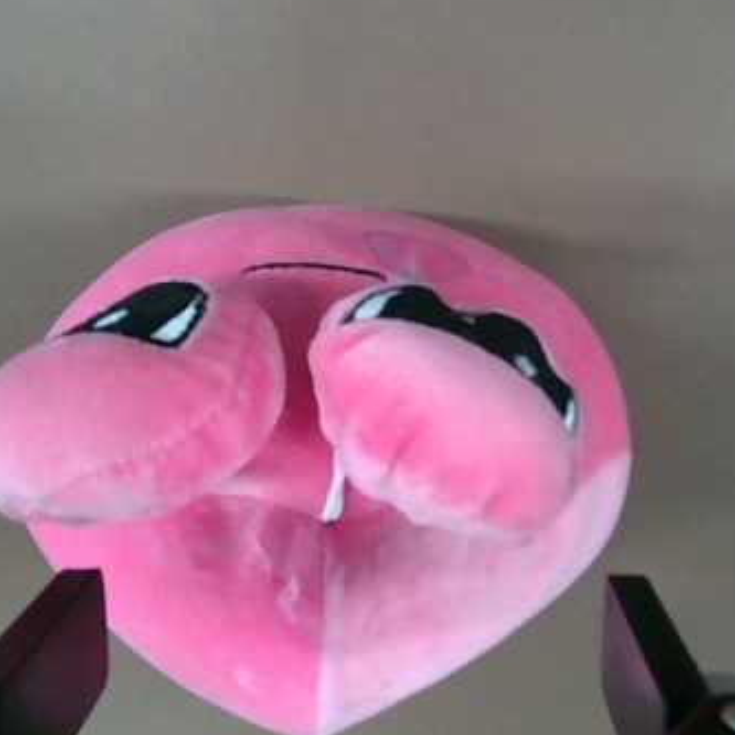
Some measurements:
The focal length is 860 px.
[request] Figure out the distance from the fingertips to the toy.
[reply] 3cm.
